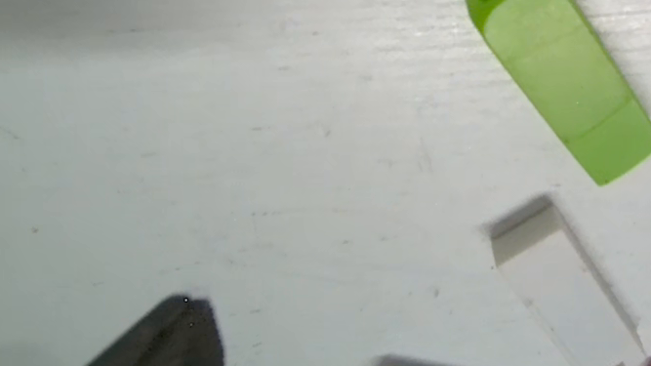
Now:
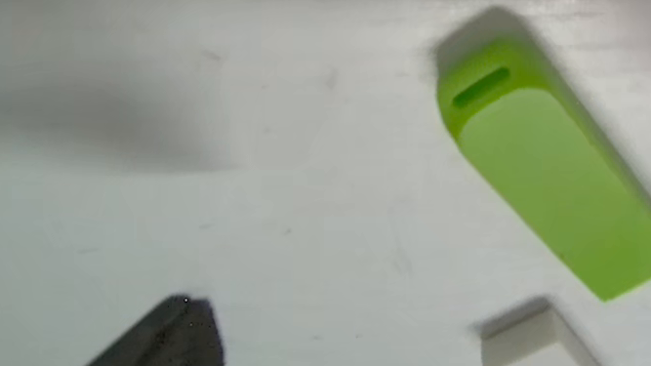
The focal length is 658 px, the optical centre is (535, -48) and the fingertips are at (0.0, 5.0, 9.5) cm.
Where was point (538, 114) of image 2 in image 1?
[547, 11]
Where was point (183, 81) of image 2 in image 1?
out of view
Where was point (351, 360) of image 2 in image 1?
[376, 264]
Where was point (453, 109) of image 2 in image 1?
[478, 3]
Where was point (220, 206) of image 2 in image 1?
[270, 108]
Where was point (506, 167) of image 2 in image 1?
[521, 60]
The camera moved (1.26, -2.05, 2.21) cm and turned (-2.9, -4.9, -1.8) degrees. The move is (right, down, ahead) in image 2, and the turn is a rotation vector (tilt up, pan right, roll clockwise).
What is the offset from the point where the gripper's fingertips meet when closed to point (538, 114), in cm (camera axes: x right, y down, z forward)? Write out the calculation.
Match in image 1: (547, 11)
Lens distortion: small
Corrected for the turn = (547, 11) rotated by (2.9, 4.9, 1.8) degrees = (602, -21)
Shift in y = -21 - 114 = -135 px
Pixels from centre = -21 - (-48) = 27 px
Depth = (focal length · move down - pixels from centre · move ahead) / shift = (658 · (-2.05) - 27 · 2.21) / (-135) = (-1348.9 - 59.67) / (-135) = -1408.57 / (-135) = 10.4 cm
Right of the camera ≈ 0.0 cm
Down from the camera ≈ 2.4 cm
Offset = (right, down, depth) - fingertips = (0.0, 2.4, 10.4) - (0.0, 5.0, 9.5) = (0.0, -2.6, 0.9) cm
Between the fingers? no
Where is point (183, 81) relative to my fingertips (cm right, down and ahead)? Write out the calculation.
Match in image 1: out of view, so can't triangulate
Depth by eye ≈ 10.2 cm
Right of the camera = (x - centre x) · depth / focal length = (183 - 535) · 10.2 / 658 = -5.5 cm
Down from the camera = (y - centre y) · depth / focal length = (81 - (-48)) · 10.2 / 658 = 2.0 cm
Offset = (right, down, depth) - fingertips = (-5.5, 2.0, 10.2) - (0.0, 5.0, 9.5) = (-5.5, -3.0, 0.7) cm
Between the fingers? no
